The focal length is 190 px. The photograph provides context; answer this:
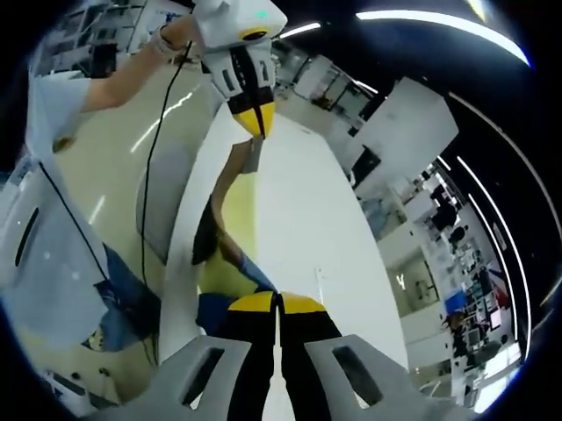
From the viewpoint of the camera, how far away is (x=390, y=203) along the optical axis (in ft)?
8.823

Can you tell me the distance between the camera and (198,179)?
0.742 meters

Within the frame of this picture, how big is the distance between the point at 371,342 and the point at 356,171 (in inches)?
101.41

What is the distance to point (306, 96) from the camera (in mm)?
5533

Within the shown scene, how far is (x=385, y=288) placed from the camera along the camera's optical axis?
921 mm

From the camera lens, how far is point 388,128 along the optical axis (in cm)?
256.7

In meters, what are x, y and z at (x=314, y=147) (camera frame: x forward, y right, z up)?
(1.678, 0.353, 0.600)

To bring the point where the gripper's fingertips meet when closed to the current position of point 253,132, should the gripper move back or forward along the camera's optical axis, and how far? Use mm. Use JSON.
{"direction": "forward", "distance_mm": 81}

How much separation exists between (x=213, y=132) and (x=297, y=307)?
1.136m

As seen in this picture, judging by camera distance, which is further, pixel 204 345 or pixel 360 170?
pixel 360 170

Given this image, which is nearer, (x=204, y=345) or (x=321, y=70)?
(x=204, y=345)

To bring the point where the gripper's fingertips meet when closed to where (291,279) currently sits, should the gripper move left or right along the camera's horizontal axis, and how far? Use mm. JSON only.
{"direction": "right", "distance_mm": 40}

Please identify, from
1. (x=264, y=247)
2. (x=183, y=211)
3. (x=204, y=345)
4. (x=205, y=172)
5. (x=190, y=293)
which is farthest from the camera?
(x=205, y=172)

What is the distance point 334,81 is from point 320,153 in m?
5.253

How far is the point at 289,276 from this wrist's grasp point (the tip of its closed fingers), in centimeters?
58.2

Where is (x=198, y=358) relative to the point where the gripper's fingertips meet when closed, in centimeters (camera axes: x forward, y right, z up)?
(-8.3, -3.8, 0.4)

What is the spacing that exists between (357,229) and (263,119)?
1109 mm

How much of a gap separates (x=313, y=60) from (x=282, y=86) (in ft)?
4.784

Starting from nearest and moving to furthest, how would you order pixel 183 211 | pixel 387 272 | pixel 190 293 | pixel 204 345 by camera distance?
pixel 204 345 → pixel 190 293 → pixel 183 211 → pixel 387 272

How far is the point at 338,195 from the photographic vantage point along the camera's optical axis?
4.240 ft

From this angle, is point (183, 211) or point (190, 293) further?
point (183, 211)

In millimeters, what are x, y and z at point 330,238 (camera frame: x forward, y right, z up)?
(944, 278, -144)

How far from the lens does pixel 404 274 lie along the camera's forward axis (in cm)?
279.2

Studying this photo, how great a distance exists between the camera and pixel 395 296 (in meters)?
2.340

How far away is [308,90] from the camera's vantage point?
5.390m

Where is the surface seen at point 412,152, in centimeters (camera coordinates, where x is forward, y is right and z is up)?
(234.7, 219.8, 95.9)

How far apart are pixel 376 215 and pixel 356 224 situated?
1.789 m
